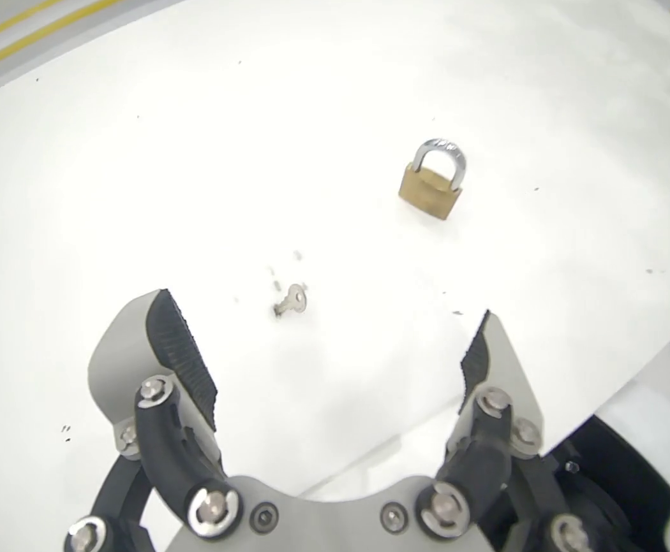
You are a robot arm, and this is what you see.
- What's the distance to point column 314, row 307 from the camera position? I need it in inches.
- 8.8 inches from the camera.
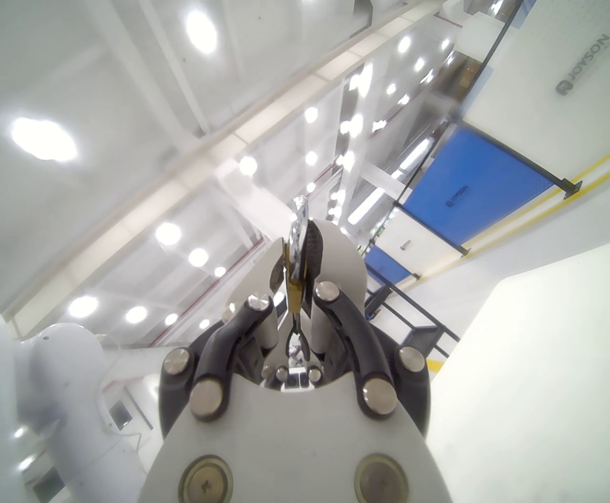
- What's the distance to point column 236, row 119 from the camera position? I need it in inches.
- 105.1 inches from the camera.
